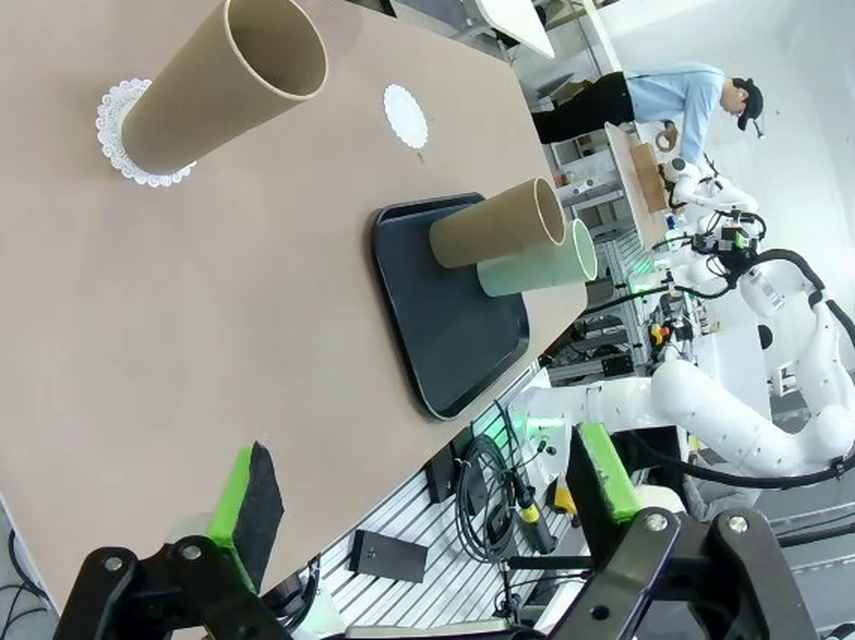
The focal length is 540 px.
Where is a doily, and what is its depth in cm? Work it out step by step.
Location: (407, 119)
Opposite edges: (390, 85), (421, 147)
Size in the image = √((421 − 390)² + (147 − 85)²) = 69 px
Actual size ≈ 9.7 cm
Depth = focal length × actual size ÷ size in the image = 540 × 9.7 ÷ 69 = 75.9 cm
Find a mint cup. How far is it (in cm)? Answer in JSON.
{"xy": [576, 269], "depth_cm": 69.4}
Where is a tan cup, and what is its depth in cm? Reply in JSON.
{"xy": [197, 116], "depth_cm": 33.2}
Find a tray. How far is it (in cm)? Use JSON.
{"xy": [459, 336], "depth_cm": 70.6}
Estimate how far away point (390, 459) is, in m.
0.547
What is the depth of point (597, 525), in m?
0.103
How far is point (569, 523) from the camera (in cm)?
121.3
